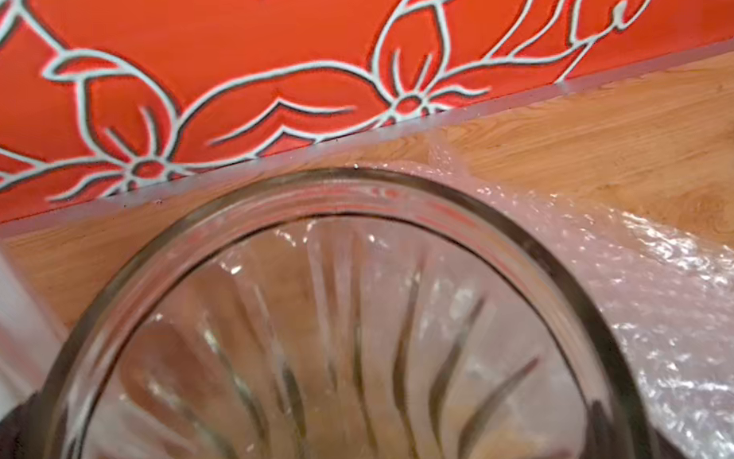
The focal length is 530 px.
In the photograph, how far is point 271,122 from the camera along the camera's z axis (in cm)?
43.5

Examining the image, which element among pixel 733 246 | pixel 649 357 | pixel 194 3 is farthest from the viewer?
pixel 733 246

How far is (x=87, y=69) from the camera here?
0.350 metres

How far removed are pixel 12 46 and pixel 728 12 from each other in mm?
641

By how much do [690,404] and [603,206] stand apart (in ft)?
0.685

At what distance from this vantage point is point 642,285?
0.236 metres

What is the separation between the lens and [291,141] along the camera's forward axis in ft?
1.493

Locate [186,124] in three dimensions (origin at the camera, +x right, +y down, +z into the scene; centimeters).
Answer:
(-14.4, -7.9, 40.9)

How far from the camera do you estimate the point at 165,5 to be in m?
0.338

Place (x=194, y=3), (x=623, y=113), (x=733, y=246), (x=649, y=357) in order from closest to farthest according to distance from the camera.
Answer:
(x=649, y=357) < (x=194, y=3) < (x=733, y=246) < (x=623, y=113)

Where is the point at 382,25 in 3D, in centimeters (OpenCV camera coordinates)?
(1.2, -15.3, 40.8)

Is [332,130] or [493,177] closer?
[493,177]

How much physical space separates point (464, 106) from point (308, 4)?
0.166 metres

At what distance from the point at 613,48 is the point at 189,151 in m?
0.408

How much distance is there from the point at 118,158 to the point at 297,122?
0.146 meters

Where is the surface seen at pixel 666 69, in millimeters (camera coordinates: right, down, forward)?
(273, -139, 493)

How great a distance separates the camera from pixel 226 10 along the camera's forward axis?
355mm

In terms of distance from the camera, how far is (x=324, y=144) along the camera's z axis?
1.484 feet

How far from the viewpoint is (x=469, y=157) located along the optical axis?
42.7 centimetres

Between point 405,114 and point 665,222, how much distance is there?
21.2 cm

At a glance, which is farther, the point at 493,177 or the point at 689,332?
the point at 493,177

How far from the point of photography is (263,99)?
0.418 m

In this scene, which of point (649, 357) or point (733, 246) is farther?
point (733, 246)
